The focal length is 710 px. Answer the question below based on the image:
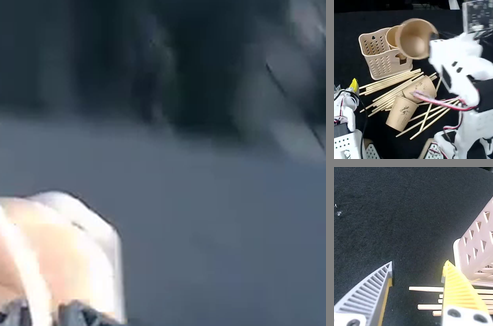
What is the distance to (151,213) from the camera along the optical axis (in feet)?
1.545

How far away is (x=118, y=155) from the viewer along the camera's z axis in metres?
0.502

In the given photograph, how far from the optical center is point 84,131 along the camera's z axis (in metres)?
0.515

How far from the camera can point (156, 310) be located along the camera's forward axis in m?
0.426

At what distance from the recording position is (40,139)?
510 mm

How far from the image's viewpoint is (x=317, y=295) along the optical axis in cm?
43.4

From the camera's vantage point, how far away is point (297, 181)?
48.6 centimetres

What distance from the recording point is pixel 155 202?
18.76 inches

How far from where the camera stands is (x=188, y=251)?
453 millimetres
